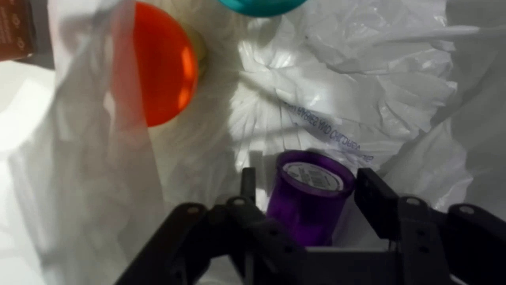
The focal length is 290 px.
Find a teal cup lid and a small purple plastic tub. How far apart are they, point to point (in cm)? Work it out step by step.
Teal cup lid: at (253, 11), depth ≈ 10.8 cm
Small purple plastic tub: at (315, 181), depth ≈ 16.3 cm
Gap across the image ≈ 7.8 cm
Depth gap = 16.3 - 10.8 = 5.5 cm
Total distance = √(gap across the image² + depth gap²) = √(7.8² + 5.5²) = 9.5 cm
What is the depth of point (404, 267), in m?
0.08
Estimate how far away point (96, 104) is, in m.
0.10
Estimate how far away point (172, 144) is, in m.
0.18
